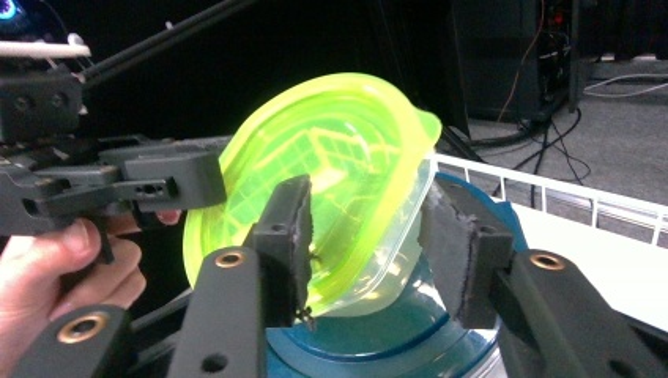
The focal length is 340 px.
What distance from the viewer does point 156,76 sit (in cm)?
97.8

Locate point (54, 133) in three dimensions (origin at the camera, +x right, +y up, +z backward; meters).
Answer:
(-0.148, 0.030, -0.180)

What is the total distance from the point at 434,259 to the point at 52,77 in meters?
0.20

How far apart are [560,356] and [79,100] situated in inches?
9.34

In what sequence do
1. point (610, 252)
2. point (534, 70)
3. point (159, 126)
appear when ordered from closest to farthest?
1. point (610, 252)
2. point (159, 126)
3. point (534, 70)

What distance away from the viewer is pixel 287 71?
1.26 meters

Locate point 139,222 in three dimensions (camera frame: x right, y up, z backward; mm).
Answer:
(-104, -18, -182)

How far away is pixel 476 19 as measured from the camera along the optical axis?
4.509 feet

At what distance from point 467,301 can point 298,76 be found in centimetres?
130.8

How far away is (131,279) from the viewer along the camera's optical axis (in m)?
0.21

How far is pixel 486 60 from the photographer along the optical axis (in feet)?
4.79

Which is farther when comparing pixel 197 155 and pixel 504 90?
pixel 504 90

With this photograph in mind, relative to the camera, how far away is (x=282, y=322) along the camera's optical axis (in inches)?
3.06

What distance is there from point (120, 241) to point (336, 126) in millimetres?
149

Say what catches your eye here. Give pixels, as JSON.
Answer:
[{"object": "container", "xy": [331, 181]}]

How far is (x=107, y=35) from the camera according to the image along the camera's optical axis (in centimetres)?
90.0

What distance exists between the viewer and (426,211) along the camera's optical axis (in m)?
0.10

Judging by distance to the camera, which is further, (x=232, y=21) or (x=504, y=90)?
(x=504, y=90)
